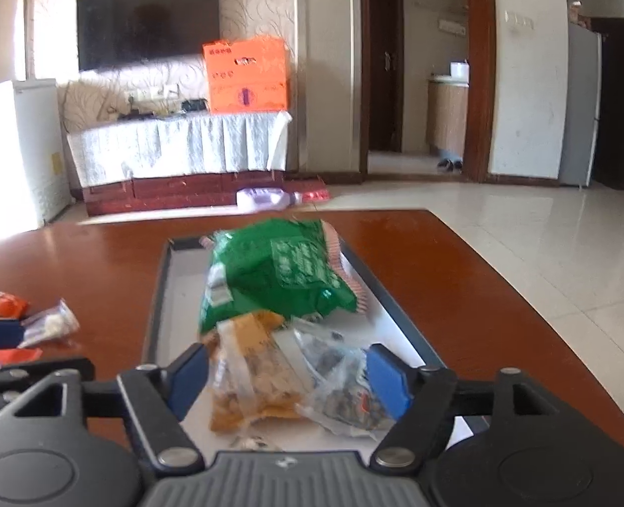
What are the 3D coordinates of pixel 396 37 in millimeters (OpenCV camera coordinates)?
(844, -2078, 3057)

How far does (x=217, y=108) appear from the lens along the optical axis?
68.19 inches

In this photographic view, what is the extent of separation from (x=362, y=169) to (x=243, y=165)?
854 millimetres

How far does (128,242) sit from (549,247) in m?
1.784

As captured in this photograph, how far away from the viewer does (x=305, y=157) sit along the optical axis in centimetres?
226.4

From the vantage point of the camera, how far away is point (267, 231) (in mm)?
286

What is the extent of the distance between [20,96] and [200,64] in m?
1.079

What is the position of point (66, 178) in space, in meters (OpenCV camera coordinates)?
(-1.574, -0.493, 1.965)

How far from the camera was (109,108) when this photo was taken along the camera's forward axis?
1941 millimetres

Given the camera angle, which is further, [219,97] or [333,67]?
[333,67]

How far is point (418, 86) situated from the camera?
3.313 m

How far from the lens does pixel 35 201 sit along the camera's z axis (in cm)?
157.4

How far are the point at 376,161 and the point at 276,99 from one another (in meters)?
1.494

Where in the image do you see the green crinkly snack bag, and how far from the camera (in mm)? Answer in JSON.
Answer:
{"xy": [282, 268], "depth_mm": 268}

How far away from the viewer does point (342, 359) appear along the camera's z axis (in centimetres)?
21.1

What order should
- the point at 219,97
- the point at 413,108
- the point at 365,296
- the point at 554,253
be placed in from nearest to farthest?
the point at 365,296, the point at 554,253, the point at 219,97, the point at 413,108

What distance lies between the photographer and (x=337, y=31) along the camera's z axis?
1.934m

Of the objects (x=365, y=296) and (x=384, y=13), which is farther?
(x=384, y=13)

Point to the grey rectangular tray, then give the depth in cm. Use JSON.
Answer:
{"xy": [387, 298], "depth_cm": 26.6}
